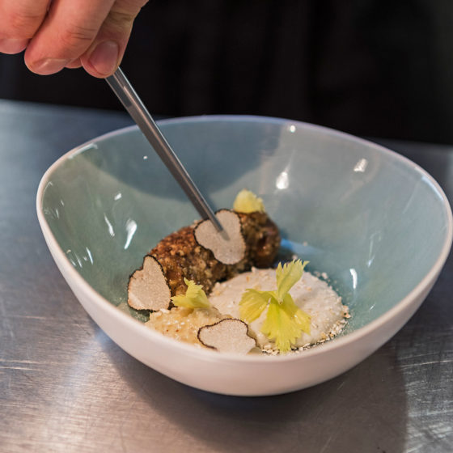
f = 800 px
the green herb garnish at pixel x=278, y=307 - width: 2.9 cm
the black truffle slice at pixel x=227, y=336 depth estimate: 31.5 cm
